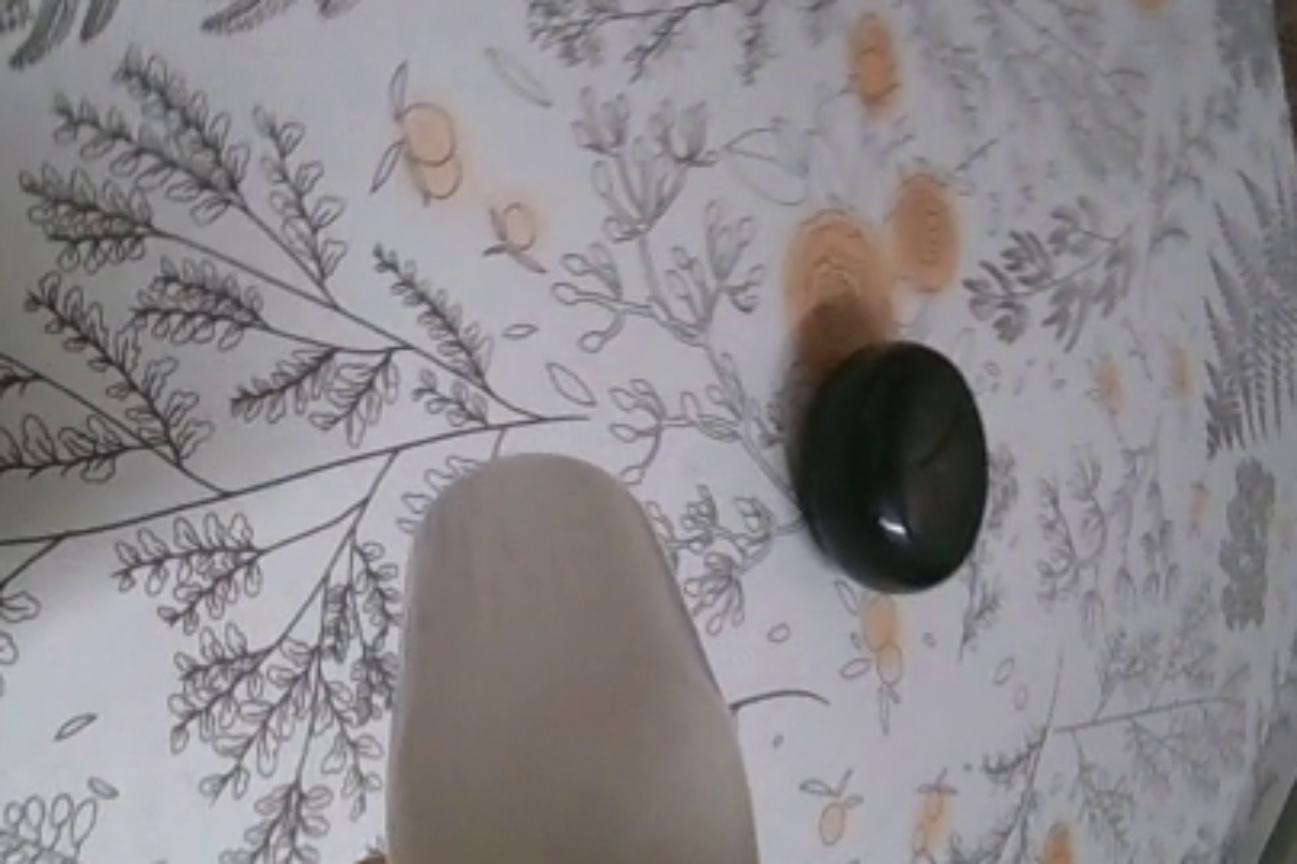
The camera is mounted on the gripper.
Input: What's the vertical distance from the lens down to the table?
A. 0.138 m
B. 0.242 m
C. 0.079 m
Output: A
